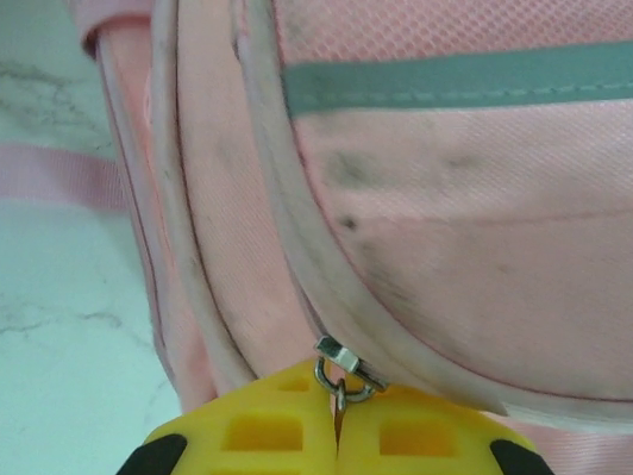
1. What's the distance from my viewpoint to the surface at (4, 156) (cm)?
Around 20.8 cm
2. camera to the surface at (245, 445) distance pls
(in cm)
Around 7.2 cm
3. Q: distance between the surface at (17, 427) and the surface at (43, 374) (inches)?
Around 0.9 in
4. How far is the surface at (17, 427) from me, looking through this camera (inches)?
Around 7.4 in
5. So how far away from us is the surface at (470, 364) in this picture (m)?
Around 0.075 m
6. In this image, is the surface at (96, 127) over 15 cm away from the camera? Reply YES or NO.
YES
